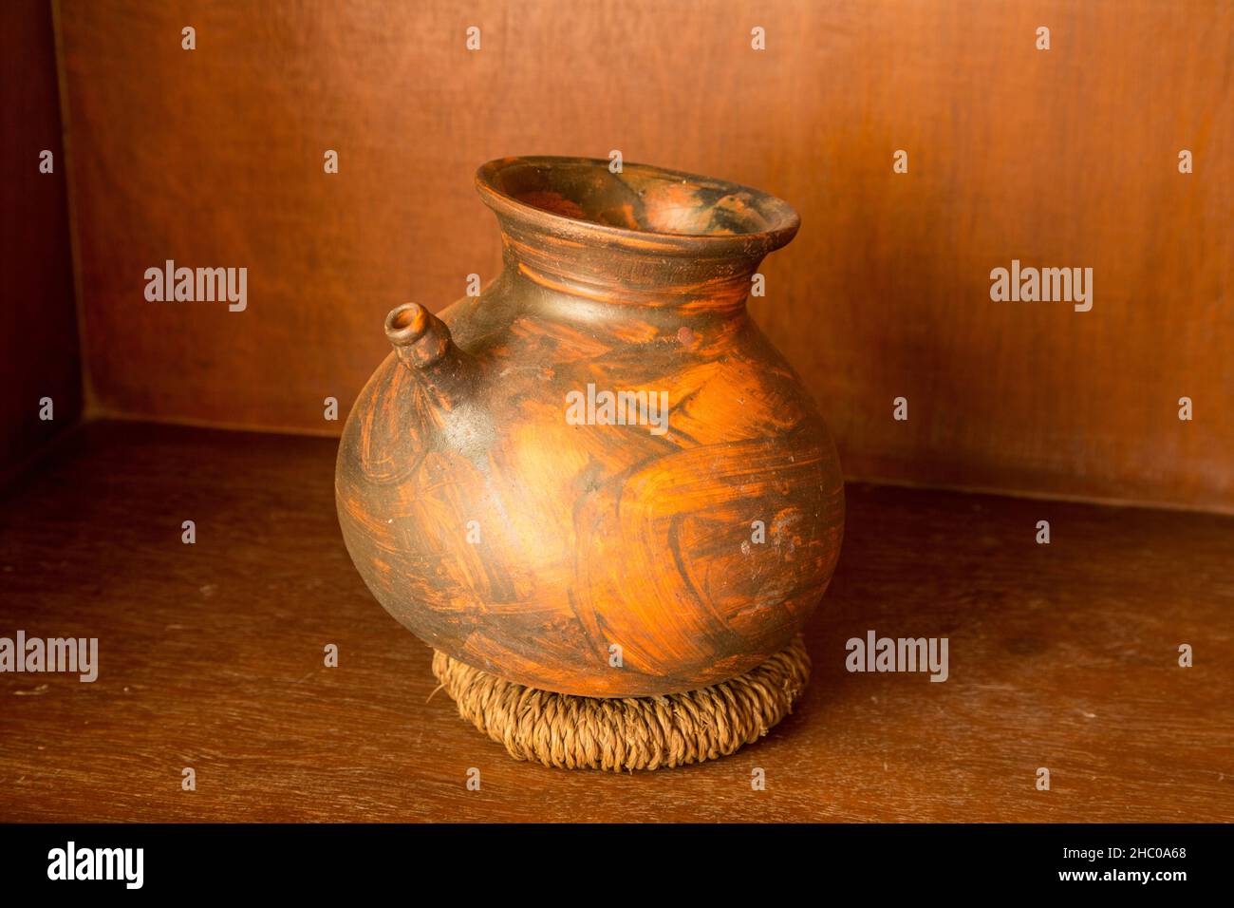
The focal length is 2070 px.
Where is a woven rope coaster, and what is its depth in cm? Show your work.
Pixel: (626, 717)
Edges: (463, 717), (789, 709)
Apparent size = sqrt((789 - 463)^2 + (717 - 709)^2) = 326 px
Real size ≈ 13.9 cm
Depth = focal length * real size / apparent size = 2070 * 13.9 / 326 = 88.3 cm
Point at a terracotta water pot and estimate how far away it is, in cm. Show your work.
Pixel: (599, 443)
Edges: (566, 690), (636, 164)
Apparent size = sqrt((636 - 566)^2 + (690 - 164)^2) = 531 px
Real size ≈ 21.3 cm
Depth = focal length * real size / apparent size = 2070 * 21.3 / 531 = 83.0 cm
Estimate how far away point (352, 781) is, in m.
0.873
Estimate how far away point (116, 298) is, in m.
1.203
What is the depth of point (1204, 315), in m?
1.119
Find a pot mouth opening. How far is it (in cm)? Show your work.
Pixel: (633, 202)
Edges: (477, 183), (798, 225)
Apparent size = sqrt((798 - 477)^2 + (225 - 183)^2) = 324 px
Real size ≈ 14.3 cm
Depth = focal length * real size / apparent size = 2070 * 14.3 / 324 = 91.4 cm
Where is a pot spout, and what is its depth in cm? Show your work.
Pixel: (431, 353)
Edges: (395, 308), (464, 398)
Apparent size = sqrt((464 - 395)^2 + (398 - 308)^2) = 113 px
Real size ≈ 4.4 cm
Depth = focal length * real size / apparent size = 2070 * 4.4 / 113 = 80.6 cm
